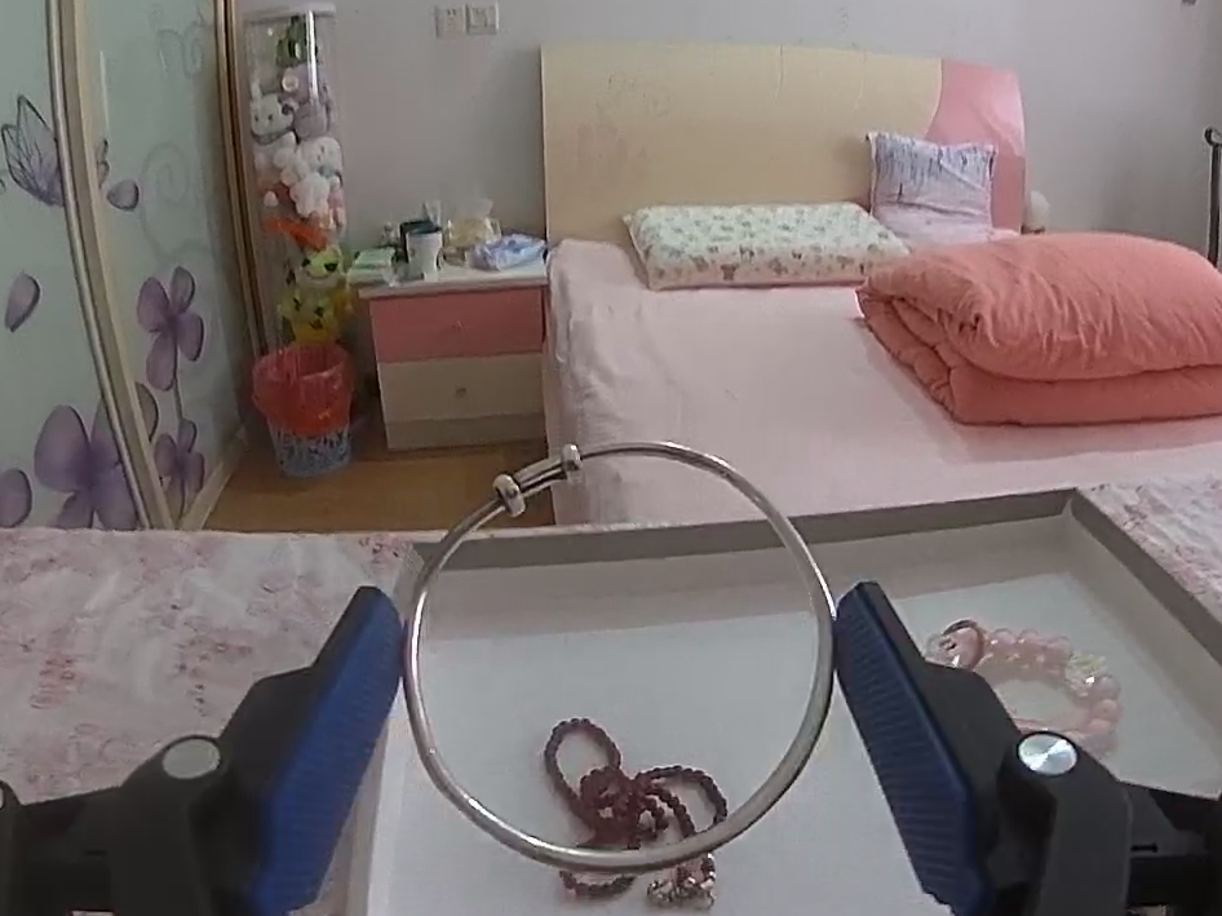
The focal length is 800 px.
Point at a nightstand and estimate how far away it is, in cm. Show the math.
Pixel: (463, 339)
Opposite edges: (452, 267), (466, 444)
Apparent size = sqrt((466 - 452)^2 + (444 - 267)^2) = 178 px
Real size ≈ 46.2 cm
Depth = focal length * real size / apparent size = 800 * 46.2 / 178 = 207.6 cm
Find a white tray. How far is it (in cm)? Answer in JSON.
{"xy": [677, 636], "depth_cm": 32.0}
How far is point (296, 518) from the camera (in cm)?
174.7
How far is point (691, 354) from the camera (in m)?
1.461
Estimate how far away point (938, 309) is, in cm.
130.1
